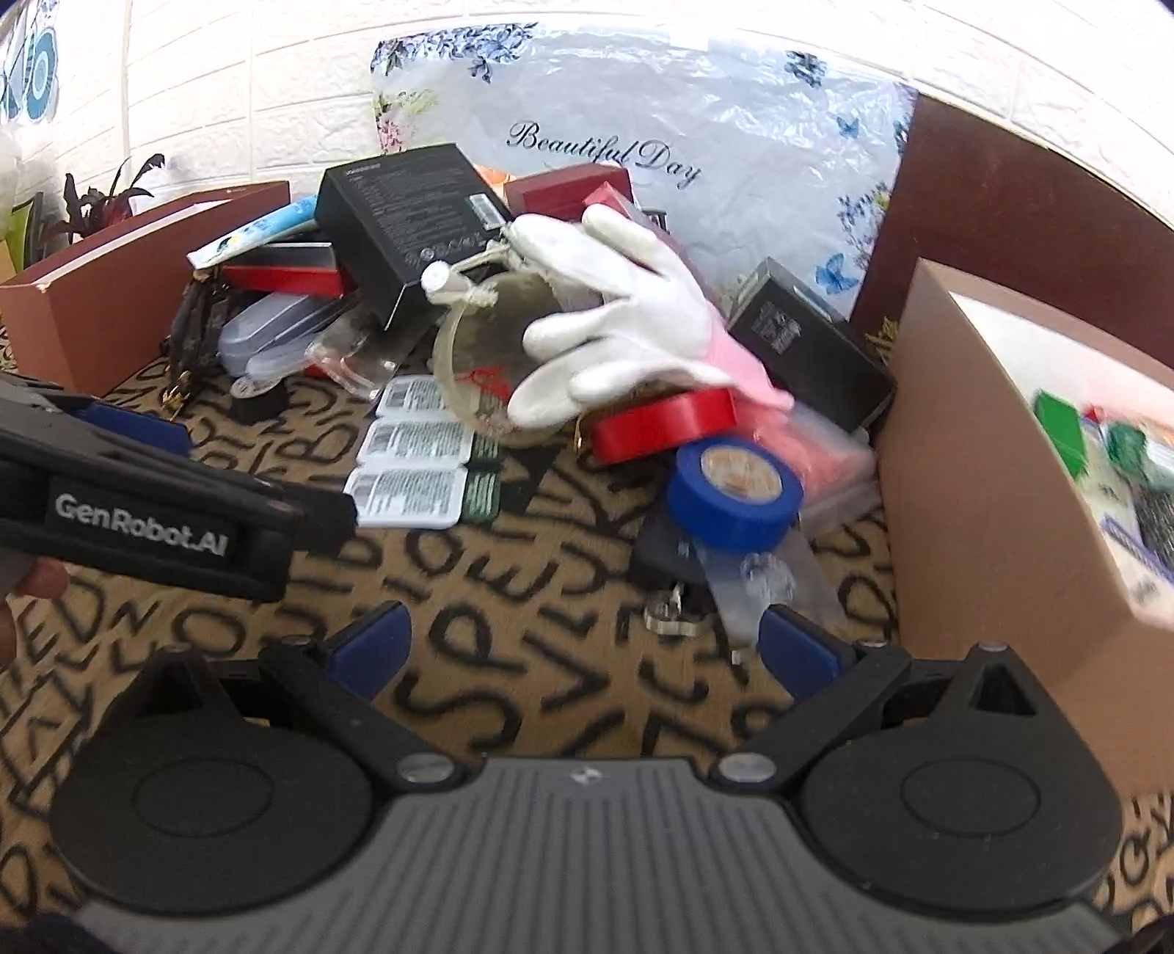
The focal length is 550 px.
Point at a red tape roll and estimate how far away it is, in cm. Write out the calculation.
Location: (662, 425)
Endpoints: (591, 445), (734, 405)
Span in pixels = √((734 - 591)² + (445 - 405)²) = 148 px
Physical span ≈ 6.8 cm
Depth = focal length · physical span / span in pixels = 550 · 6.8 / 148 = 25.3 cm
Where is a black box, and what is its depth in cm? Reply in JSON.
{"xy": [397, 213], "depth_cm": 27.1}
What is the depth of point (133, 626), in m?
0.164
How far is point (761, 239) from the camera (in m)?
0.401
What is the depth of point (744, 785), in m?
0.054
